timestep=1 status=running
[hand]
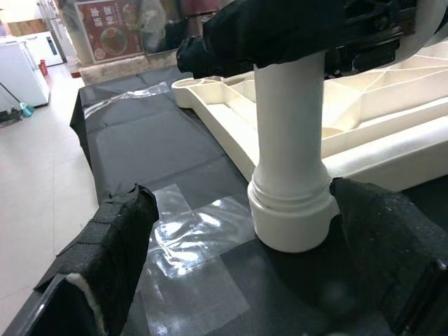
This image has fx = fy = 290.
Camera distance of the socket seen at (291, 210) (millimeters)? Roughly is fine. 164 mm
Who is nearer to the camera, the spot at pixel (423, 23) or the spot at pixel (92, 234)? the spot at pixel (92, 234)
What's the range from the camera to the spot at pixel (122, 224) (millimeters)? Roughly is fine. 74 mm
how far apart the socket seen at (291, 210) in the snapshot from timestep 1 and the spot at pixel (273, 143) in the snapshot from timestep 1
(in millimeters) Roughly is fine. 40 mm
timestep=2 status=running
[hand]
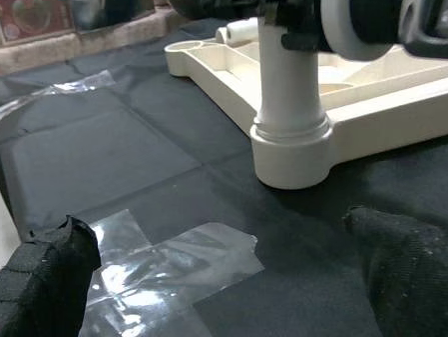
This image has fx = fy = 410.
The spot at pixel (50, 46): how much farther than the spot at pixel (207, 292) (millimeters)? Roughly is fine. 792 mm
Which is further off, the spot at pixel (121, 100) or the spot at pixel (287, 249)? the spot at pixel (121, 100)
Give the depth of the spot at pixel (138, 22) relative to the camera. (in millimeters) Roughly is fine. 1094 mm
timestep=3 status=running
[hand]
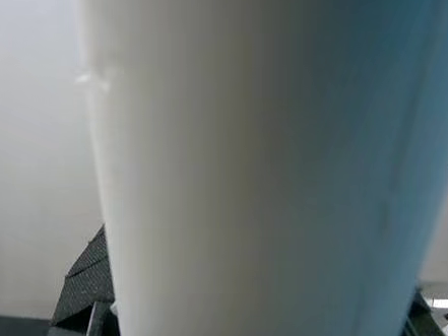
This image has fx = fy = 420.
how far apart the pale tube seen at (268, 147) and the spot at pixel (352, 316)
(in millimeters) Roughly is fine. 30 mm
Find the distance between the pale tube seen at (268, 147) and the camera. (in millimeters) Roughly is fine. 47 mm
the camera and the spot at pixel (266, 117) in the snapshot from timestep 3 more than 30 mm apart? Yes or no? yes
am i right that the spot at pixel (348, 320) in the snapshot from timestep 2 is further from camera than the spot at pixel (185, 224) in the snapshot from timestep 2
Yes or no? no
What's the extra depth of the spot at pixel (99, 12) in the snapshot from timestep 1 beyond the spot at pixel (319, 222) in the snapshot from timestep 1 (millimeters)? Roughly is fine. 759 mm
